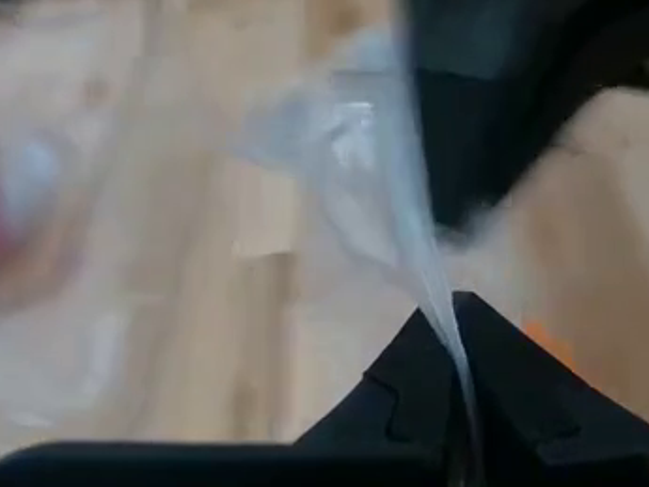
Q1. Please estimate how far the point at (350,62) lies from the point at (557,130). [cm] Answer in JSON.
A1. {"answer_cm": 29}

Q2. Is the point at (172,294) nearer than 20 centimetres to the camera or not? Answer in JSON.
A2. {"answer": false}

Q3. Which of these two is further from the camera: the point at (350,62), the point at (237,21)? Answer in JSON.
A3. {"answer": "point at (237,21)"}

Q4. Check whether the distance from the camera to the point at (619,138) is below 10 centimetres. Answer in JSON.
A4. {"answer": false}

